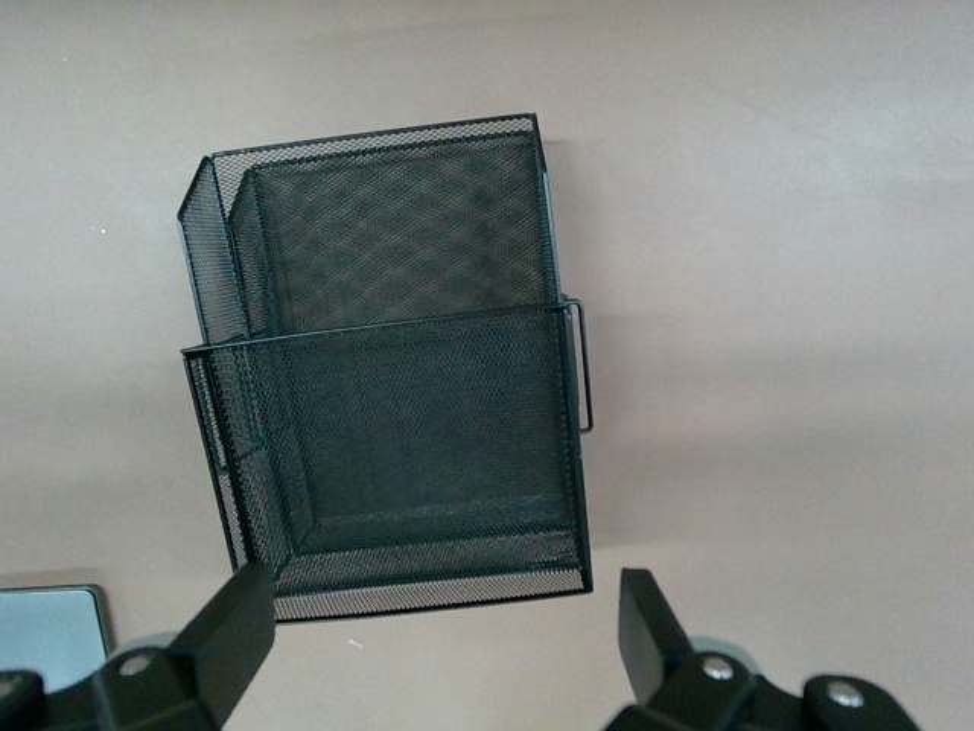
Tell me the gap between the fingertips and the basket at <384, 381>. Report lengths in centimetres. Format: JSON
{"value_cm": 37.1}
